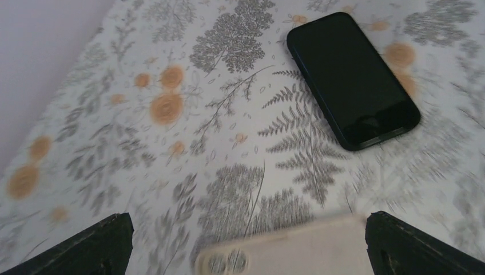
Jaw opening for the flat black phone?
A: 78 millimeters B: 268 millimeters C: 144 millimeters D: 496 millimeters
Answer:
A
